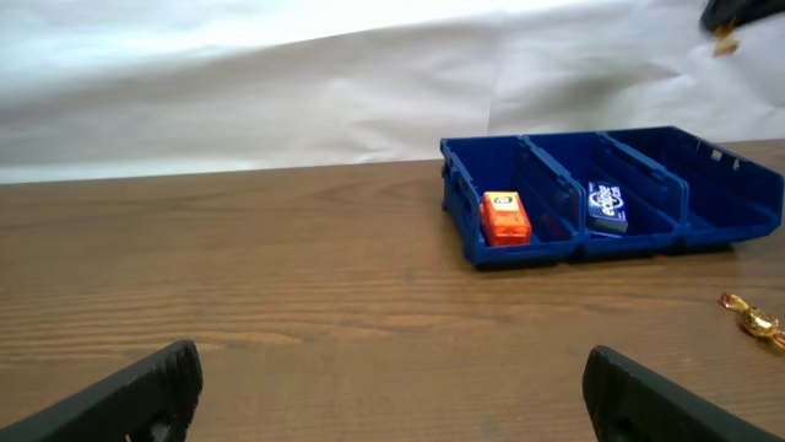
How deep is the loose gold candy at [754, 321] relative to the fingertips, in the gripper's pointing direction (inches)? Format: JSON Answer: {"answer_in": 7.5}
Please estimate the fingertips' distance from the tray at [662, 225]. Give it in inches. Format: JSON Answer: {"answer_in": 15.4}
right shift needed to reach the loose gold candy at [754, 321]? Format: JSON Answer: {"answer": true}
